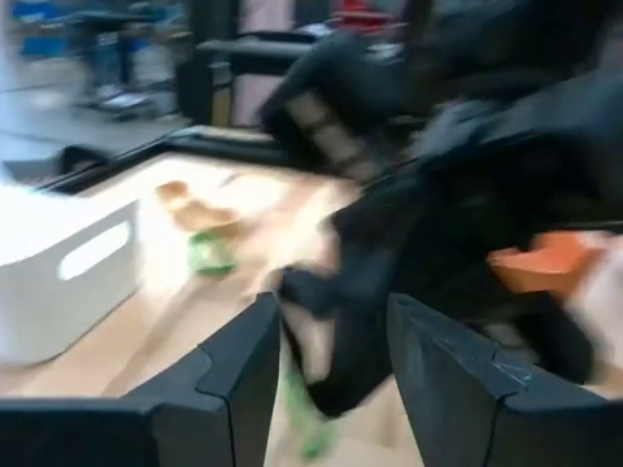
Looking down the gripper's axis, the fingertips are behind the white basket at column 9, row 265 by 0.110 m.
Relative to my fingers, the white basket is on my left.
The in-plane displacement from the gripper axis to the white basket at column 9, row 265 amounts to 0.166 m to the left and 0.036 m down.
